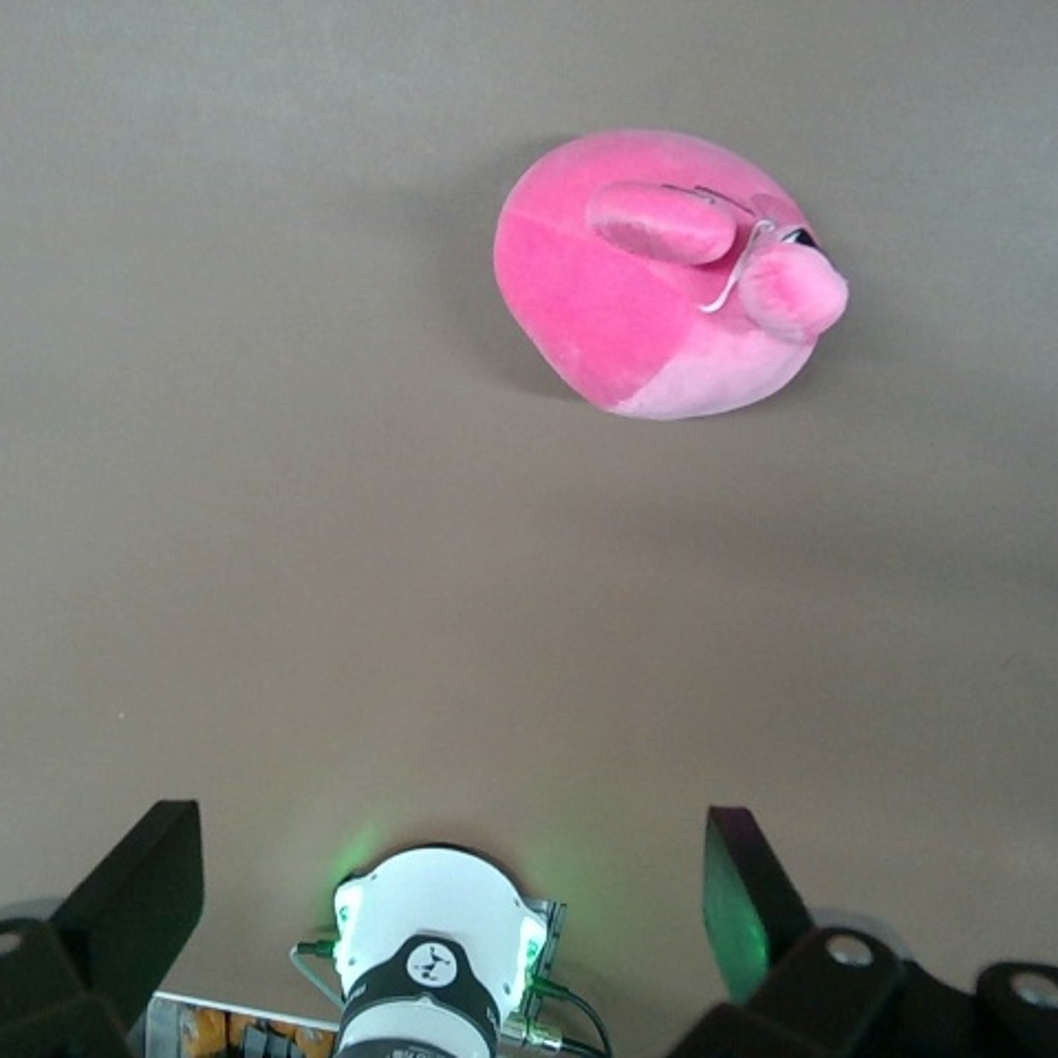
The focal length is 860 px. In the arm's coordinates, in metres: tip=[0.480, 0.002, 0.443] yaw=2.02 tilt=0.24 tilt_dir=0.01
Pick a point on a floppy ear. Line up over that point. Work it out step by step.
Floppy ear: at (660, 221)
Going straight down, the gripper lands at: (555, 437)
Offset right in the picture: about 0.053 m
Offset up in the picture: about 0.126 m
Picture right, in the arm's axes = (cos(yaw), sin(yaw)) = (cos(2.02), sin(2.02)) = (-0.434, 0.901)
Picture up, in the arm's axes = (-sin(yaw), cos(yaw)) = (-0.901, -0.434)
Move = offset right * picture right + offset up * picture up = 0.053 * (-0.434, 0.901) + 0.126 * (-0.901, -0.434) = (-0.137, -0.007) m
Goal = tip + move = (0.480, 0.002) + (-0.137, -0.007) = (0.343, -0.005) m
Distance to move = sqrt((-0.137)^2 + (-0.007)^2) = 0.137 m
Lined up before moving (within 0.02 m)? 0.137 >= 0.02, so no
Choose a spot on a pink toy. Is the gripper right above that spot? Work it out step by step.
Pink toy: at (664, 274)
Going straight down, the gripper lands at: (555, 437)
Offset right in the picture: about 0.058 m
Offset up in the picture: about 0.105 m
Picture right, in the arm's axes = (cos(yaw), sin(yaw)) = (cos(2.02), sin(2.02)) = (-0.434, 0.901)
Picture up, in the arm's axes = (-sin(yaw), cos(yaw)) = (-0.901, -0.434)
Move = offset right * picture right + offset up * picture up = 0.058 * (-0.434, 0.901) + 0.105 * (-0.901, -0.434) = (-0.120, 0.007) m
Goal = tip + move = (0.480, 0.002) + (-0.120, 0.007) = (0.360, 0.009) m
Distance to move = sqrt((-0.120)^2 + 0.007^2) = 0.120 m
Lined up (within 0.02 m)? 0.120 >= 0.02, so no
